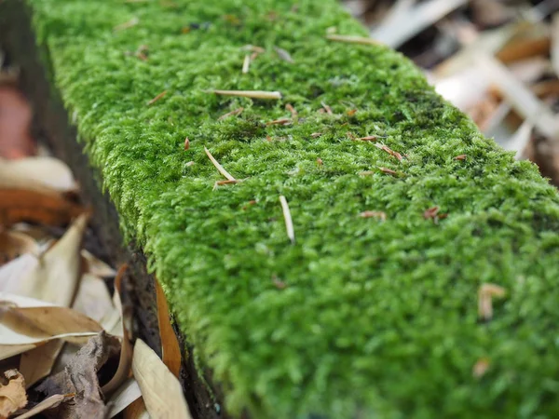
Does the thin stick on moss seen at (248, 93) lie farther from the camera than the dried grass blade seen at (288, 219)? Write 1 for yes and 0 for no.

1

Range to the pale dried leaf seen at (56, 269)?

Approx. 33.0 centimeters

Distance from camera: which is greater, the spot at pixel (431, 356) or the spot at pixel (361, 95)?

The spot at pixel (361, 95)

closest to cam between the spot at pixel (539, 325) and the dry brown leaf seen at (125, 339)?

The spot at pixel (539, 325)

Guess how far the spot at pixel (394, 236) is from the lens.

Approx. 24.9 centimeters

